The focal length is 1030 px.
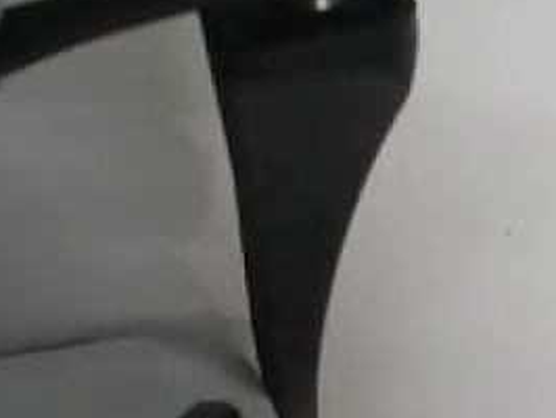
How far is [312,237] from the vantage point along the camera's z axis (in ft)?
0.46

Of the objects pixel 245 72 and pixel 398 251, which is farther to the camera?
pixel 398 251

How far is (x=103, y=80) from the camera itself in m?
0.21

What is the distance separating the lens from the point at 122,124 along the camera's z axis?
207 millimetres

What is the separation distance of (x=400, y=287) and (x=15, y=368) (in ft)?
0.24

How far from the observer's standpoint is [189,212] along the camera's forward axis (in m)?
0.20

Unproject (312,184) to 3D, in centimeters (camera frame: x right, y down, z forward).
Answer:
(0.4, -0.3, 13.4)

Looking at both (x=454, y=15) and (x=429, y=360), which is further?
(x=454, y=15)

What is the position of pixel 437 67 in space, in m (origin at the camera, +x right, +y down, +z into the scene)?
(0.035, -0.031, 0.222)

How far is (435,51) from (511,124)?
0.076ft

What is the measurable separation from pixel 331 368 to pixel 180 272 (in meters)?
0.03

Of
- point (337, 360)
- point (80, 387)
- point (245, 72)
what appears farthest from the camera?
point (337, 360)

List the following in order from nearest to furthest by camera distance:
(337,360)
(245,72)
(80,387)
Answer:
(245,72)
(80,387)
(337,360)

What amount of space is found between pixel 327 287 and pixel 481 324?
0.203 ft

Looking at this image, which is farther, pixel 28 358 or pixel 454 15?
pixel 454 15

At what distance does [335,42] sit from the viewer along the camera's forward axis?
0.393 feet

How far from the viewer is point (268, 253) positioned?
0.462ft

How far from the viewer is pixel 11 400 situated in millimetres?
161

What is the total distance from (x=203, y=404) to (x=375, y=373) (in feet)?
0.26

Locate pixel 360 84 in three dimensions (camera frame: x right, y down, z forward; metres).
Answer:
(0.010, -0.015, 0.124)

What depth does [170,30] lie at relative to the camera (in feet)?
0.71

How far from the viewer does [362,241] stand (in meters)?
0.20

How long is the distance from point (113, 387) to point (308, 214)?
48mm
